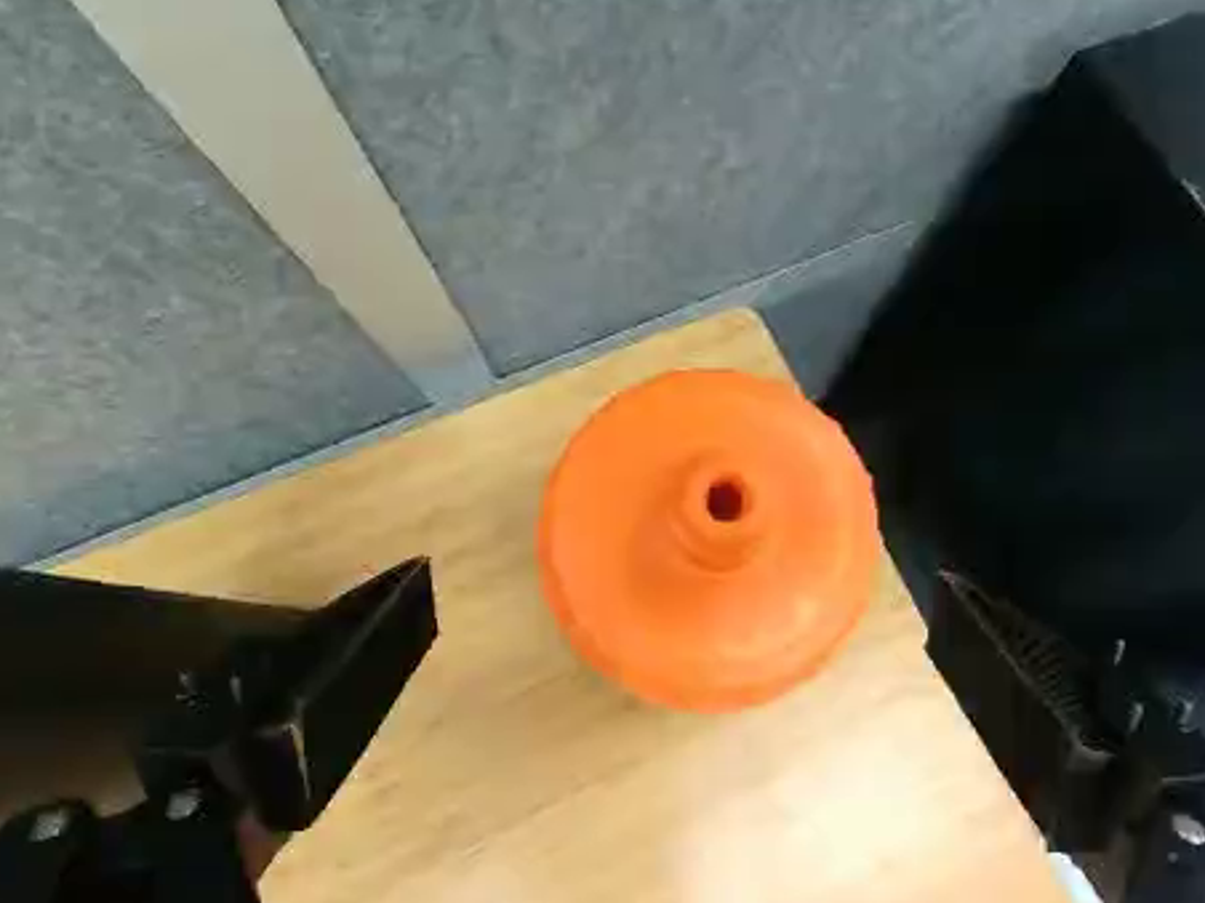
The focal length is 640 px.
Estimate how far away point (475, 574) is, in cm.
31.3
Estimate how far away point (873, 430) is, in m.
0.700
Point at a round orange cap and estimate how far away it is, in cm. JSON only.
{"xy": [710, 552], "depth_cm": 10.8}
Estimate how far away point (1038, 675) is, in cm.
13.5
